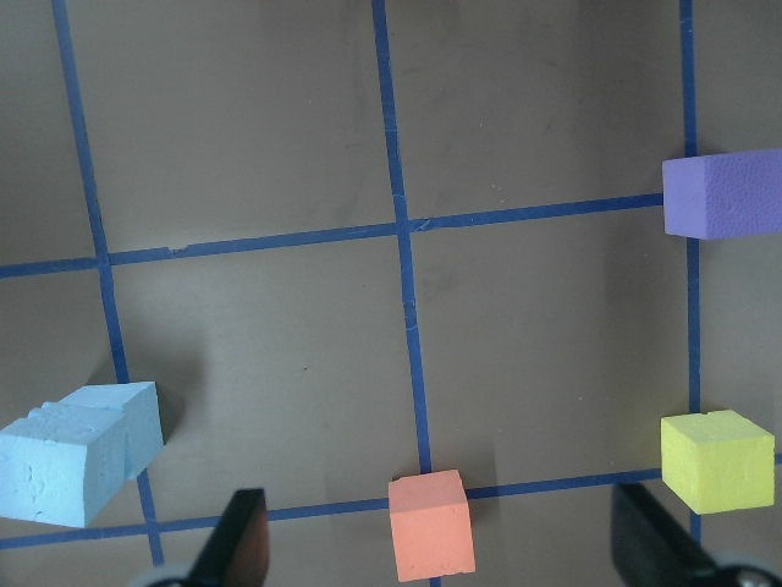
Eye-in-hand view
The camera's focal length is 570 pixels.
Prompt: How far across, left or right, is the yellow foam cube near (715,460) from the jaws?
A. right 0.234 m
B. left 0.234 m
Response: A

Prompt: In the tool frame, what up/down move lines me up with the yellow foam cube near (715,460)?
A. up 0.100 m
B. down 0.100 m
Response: B

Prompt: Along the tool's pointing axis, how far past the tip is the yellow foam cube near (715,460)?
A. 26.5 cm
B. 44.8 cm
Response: A

